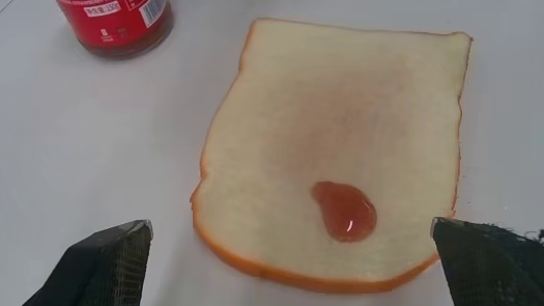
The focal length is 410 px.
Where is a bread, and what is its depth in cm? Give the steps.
Pixel: (363, 132)
Edges: (204, 146), (459, 168)
Apparent span = sqrt((459 - 204)^2 + (168 - 146)^2) = 256 px
Actual span: about 10.4 cm
Distance from the camera = focal length * actual span / apparent span = 410 * 10.4 / 256 = 16.7 cm
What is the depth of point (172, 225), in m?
0.173
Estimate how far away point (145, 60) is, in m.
0.229
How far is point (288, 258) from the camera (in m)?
0.147
